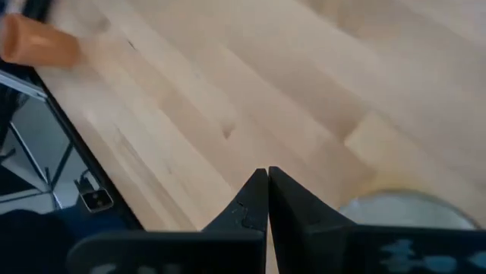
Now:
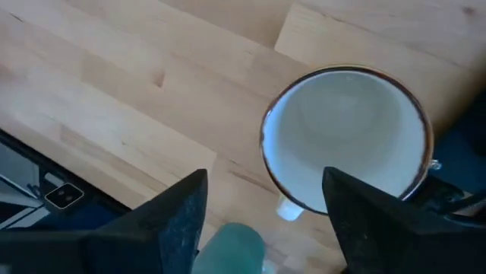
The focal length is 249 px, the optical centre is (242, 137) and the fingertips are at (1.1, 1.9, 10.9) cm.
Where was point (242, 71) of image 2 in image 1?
[308, 150]
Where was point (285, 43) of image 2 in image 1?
[356, 143]
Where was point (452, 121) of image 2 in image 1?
out of view
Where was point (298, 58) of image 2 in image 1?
[364, 159]
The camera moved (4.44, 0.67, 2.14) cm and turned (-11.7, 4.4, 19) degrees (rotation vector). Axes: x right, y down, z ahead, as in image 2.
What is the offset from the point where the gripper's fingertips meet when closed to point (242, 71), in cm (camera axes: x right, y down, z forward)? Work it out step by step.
Same point in image 1: (308, 150)
Lens distortion: small
With the camera's turn undone = (308, 150) rotated by (11.7, -4.4, -19) degrees = (281, 81)
Shift in x = 281 - 242 = 39 px
Pixels from centre = 281 - 242 = 39 px
Depth = (focal length * move right - pixels from centre * move ahead) / shift = (249 * 4.44 - 39 * 2.14) / 39 = (1105.56 - 83.46) / 39 = 1022.1 / 39 = 26.2 cm
Right of the camera = (x - centre x) * depth / focal length = (242 - 242) * 26.2 / 249 = 0.0 cm
Down from the camera = (y - centre y) * depth / focal length = (71 - 137) * 26.2 / 249 = -6.9 cm
Offset = (right, down, depth) - fingertips = (0.0, -6.9, 26.2) - (1.1, 1.9, 10.9) = (-1.1, -8.8, 15.3) cm
Between the fingers? no
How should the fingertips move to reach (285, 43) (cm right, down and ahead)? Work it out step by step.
Same point in image 1: (356, 143)
Lens distortion: small
With the camera's turn undone = (356, 143) rotated by (11.7, -4.4, -19) degrees = (324, 59)
Shift in x = 324 - 285 = 39 px
Pixels from centre = 324 - 242 = 82 px
Depth = (focal length * move right - pixels from centre * move ahead) / shift = (249 * 4.44 - 82 * 2.14) / 39 = (1105.56 - 175.48) / 39 = 930.08 / 39 = 23.8 cm
Right of the camera = (x - centre x) * depth / focal length = (285 - 242) * 23.8 / 249 = 4.1 cm
Down from the camera = (y - centre y) * depth / focal length = (43 - 137) * 23.8 / 249 = -9.0 cm
Offset = (right, down, depth) - fingertips = (4.1, -9.0, 23.8) - (1.1, 1.9, 10.9) = (3.0, -10.9, 12.9) cm
Between the fingers? no
